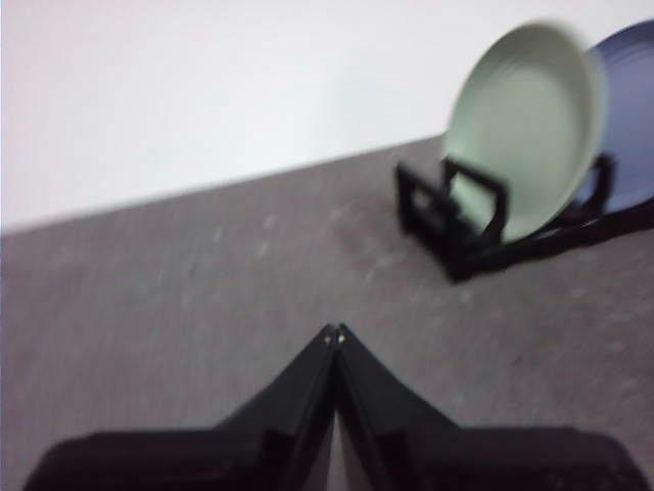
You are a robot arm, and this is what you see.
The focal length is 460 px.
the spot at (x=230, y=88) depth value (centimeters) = 68.4
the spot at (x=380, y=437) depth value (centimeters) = 7.2
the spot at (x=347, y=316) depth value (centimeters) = 38.1
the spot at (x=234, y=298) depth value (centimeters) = 43.0
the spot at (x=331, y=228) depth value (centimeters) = 53.2
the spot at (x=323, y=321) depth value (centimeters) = 38.0
